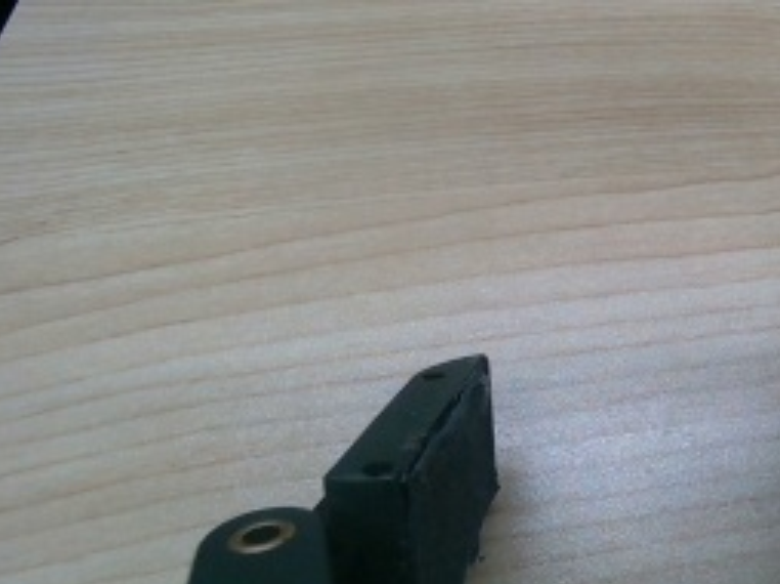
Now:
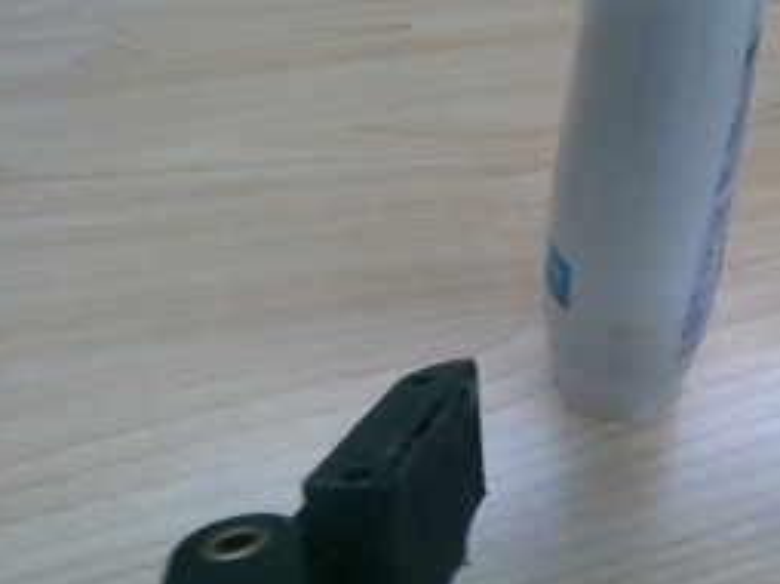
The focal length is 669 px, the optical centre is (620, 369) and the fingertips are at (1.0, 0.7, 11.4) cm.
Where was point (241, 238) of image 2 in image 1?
[478, 41]
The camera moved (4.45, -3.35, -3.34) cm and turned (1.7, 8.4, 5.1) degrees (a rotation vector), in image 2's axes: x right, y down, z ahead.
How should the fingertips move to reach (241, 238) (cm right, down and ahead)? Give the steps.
Match in image 1: (478, 41)
Lens distortion: small
Corrected for the turn = (478, 41) rotated by (-1.7, -8.4, -5.1) degrees = (345, 69)
Parallax in y = 69 - 238 = -169 px
Pixels from centre = 69 - 369 = -300 px
Depth = (focal length · move down - pixels from centre · move ahead) / parallax = (669 · (-3.35) - (-300) · (-3.34)) / (-169) = (-2241.15 - 1002) / (-169) = -3243.15 / (-169) = 19.2 cm
Right of the camera = (x - centre x) · depth / focal length = (241 - 620) · 19.2 / 669 = -10.9 cm
Down from the camera = (y - centre y) · depth / focal length = (238 - 369) · 19.2 / 669 = -3.8 cm
Offset = (right, down, depth) - fingertips = (-10.9, -3.8, 19.2) - (1.0, 0.7, 11.4) = (-11.9, -4.5, 7.8) cm
Between the fingers? no
